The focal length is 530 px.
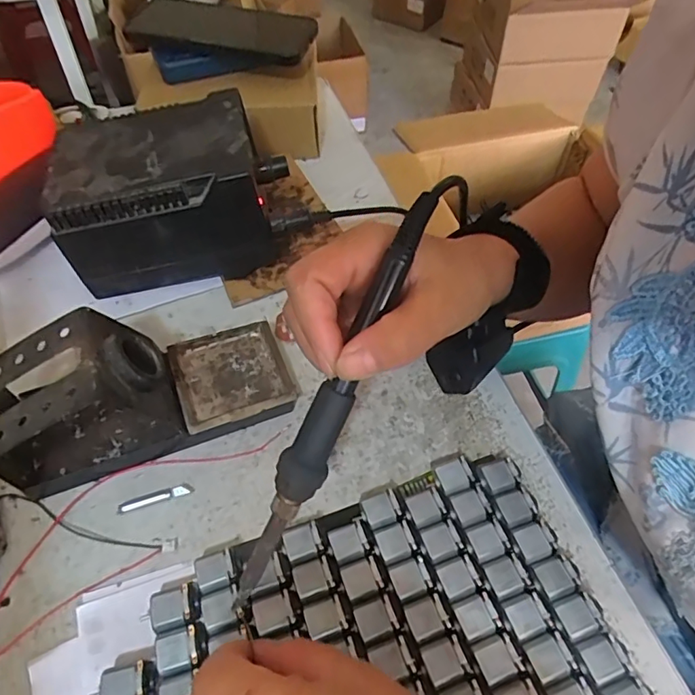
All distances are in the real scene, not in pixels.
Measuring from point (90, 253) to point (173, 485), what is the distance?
0.17m

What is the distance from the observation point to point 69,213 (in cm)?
34.5

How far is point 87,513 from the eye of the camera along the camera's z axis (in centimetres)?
30.3

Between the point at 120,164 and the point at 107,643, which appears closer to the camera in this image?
the point at 107,643

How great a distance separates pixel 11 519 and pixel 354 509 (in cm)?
19.7

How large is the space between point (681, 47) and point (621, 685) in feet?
0.91

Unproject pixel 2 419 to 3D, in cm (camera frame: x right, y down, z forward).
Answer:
(-18.1, 3.8, 27.9)

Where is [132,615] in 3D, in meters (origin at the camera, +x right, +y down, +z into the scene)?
(-0.110, 0.137, 0.269)

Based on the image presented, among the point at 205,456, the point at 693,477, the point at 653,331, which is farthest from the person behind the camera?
the point at 205,456

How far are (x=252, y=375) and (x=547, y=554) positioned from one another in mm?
206

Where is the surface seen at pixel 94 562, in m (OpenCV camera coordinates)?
(-0.138, 0.117, 0.287)

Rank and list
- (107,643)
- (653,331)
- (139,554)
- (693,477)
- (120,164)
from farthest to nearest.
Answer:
(120,164)
(139,554)
(107,643)
(653,331)
(693,477)

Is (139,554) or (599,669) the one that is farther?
(139,554)

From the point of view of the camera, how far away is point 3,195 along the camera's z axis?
41.9 centimetres

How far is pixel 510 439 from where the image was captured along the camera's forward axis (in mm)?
331

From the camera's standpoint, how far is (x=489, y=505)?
287 mm

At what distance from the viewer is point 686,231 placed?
225 millimetres

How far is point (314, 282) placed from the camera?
0.726 ft

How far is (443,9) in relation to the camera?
225.5 centimetres

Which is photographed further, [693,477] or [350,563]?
[350,563]

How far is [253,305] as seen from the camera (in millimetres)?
400

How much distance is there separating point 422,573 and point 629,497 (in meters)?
0.11

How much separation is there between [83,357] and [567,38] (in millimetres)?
1573
